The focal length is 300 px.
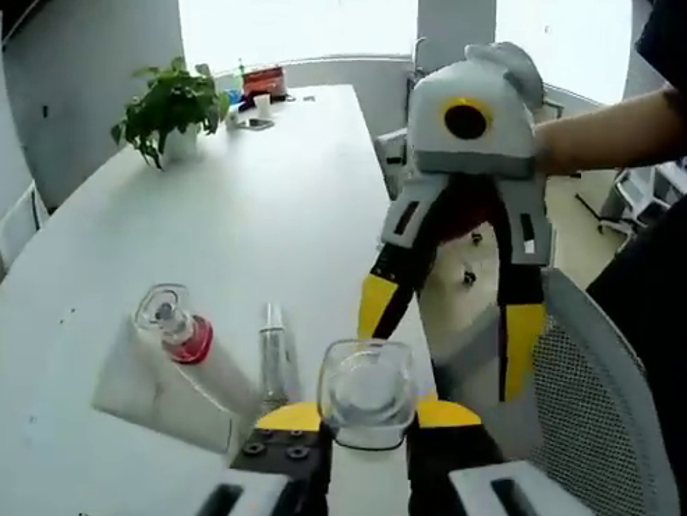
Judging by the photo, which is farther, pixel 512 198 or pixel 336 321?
pixel 336 321

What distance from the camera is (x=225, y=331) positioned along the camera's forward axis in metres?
0.344

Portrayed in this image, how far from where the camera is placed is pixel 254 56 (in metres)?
1.806

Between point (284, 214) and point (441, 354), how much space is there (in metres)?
0.363

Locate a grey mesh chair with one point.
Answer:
(598,435)

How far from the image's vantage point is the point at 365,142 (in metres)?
0.776

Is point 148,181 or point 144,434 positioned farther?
point 148,181

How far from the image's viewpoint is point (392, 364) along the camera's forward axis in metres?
0.081

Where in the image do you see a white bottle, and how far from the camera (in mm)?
[367,391], 76 mm

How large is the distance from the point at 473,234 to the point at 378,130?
117.3 cm

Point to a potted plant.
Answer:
[172, 109]

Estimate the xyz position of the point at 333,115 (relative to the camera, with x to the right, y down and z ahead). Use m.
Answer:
(-0.040, -0.544, 1.025)

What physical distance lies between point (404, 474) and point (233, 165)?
0.765m

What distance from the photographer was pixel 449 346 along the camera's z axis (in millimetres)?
296

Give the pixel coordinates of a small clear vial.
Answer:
(273, 349)

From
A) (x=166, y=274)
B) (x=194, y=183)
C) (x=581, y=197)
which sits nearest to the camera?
(x=166, y=274)

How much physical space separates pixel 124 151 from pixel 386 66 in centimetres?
183.9

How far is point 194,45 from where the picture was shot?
5.401 ft

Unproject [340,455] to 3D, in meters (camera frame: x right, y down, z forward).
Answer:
(-0.004, 0.186, 0.232)

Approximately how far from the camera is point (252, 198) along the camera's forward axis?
0.579 metres

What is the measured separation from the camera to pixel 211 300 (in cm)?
38.1
